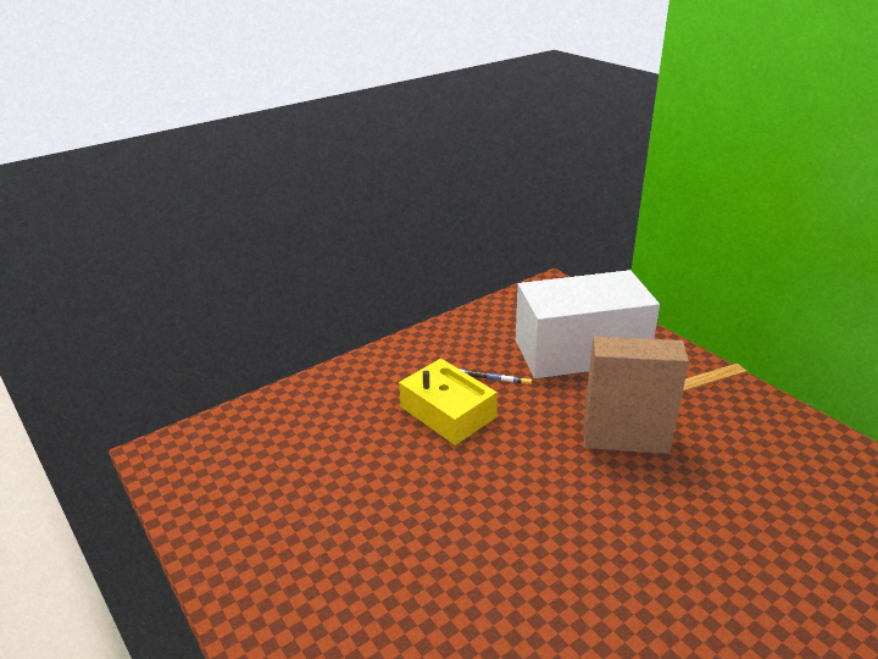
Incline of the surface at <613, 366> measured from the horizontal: 90 deg
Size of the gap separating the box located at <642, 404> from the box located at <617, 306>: 10.3 cm
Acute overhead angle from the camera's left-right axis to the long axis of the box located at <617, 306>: 10 deg
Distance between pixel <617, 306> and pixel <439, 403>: 26.5 cm
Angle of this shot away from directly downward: 57 deg
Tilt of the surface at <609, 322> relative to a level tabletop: 90 deg
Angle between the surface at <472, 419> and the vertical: 0 deg
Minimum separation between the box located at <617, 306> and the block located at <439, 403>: 9.2 cm
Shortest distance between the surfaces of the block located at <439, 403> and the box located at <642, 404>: 10.6 cm
